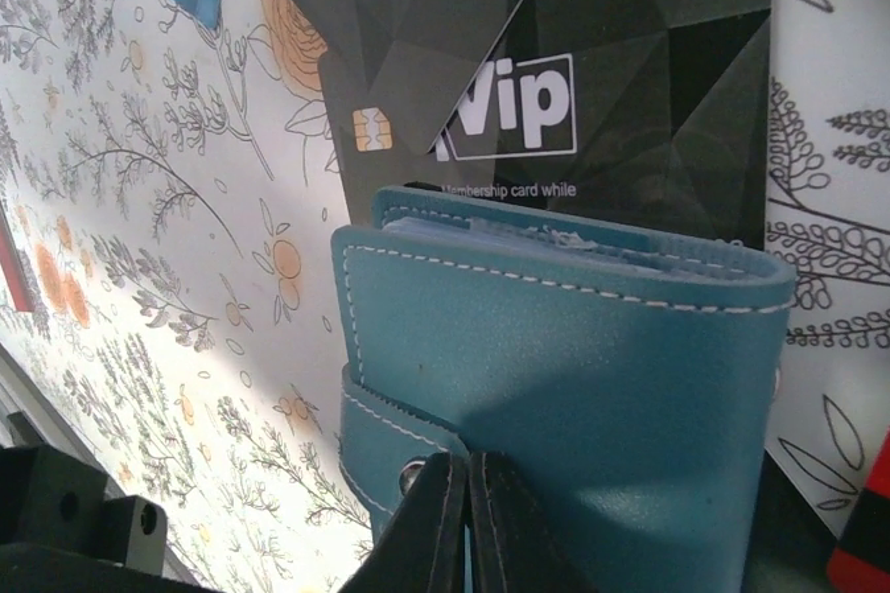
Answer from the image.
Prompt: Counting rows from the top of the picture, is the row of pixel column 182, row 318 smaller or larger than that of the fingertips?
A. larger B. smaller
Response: B

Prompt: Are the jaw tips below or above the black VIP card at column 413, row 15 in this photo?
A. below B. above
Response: A

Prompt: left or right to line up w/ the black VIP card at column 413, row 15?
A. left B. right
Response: A

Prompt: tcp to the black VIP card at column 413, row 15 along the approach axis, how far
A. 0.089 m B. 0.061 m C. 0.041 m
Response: C

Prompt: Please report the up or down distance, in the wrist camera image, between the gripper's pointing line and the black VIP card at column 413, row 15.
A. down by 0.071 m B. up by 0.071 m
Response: B

